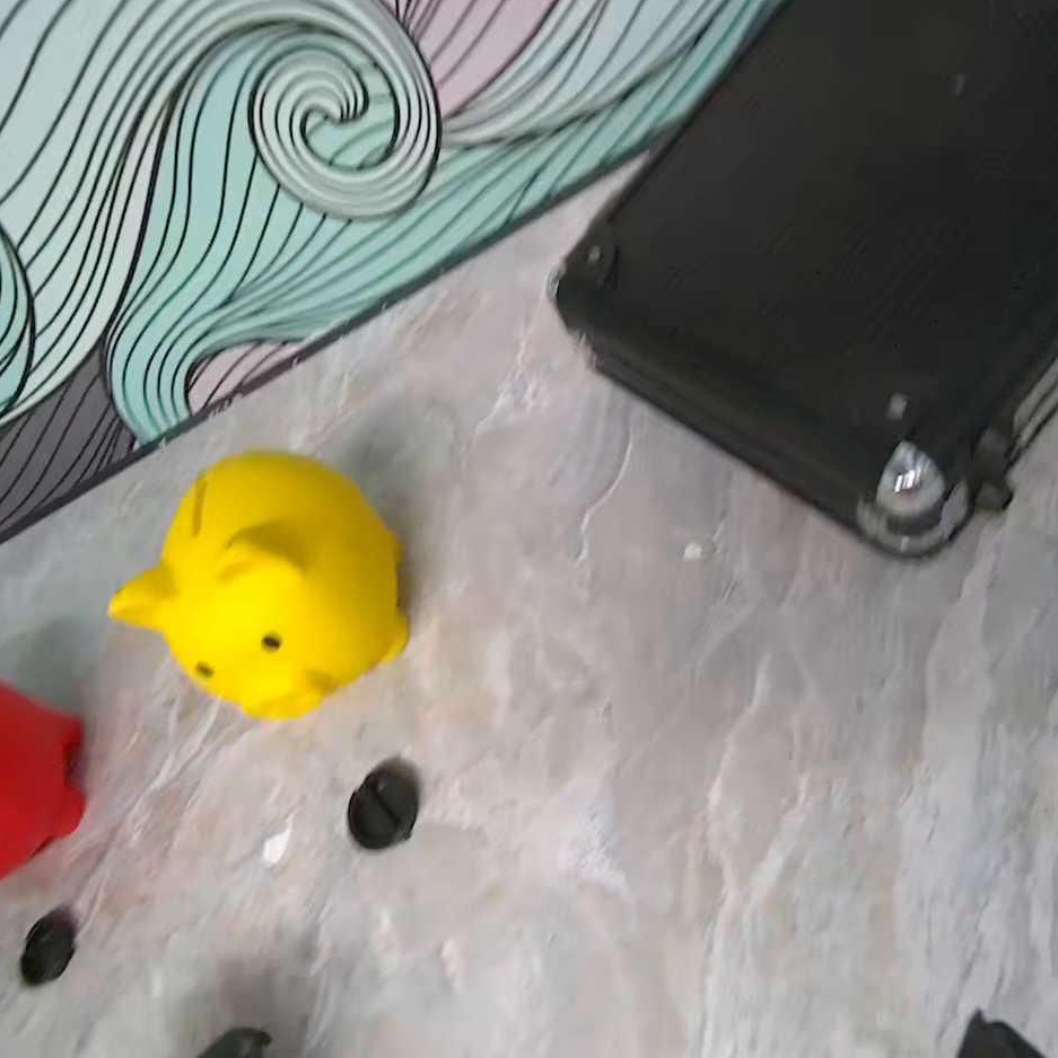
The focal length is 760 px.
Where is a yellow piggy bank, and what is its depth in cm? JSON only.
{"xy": [264, 593], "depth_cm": 32.9}
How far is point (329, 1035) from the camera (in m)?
0.33
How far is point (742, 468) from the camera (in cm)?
34.9
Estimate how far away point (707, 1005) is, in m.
0.28
